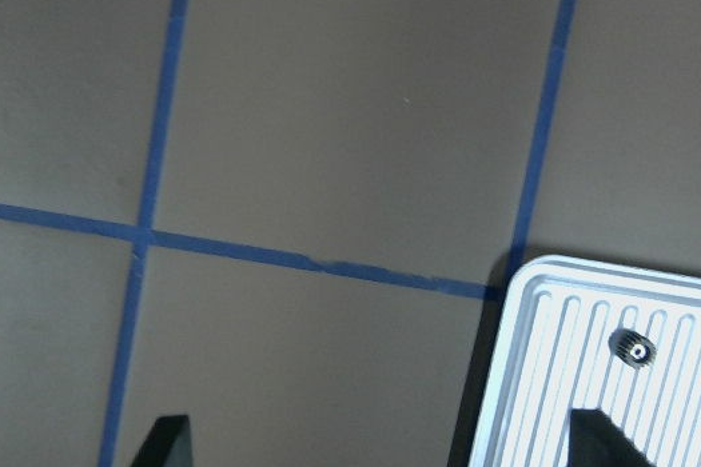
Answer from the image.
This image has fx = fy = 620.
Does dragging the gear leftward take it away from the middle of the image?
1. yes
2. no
2. no
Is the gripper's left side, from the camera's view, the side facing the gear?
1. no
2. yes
1. no
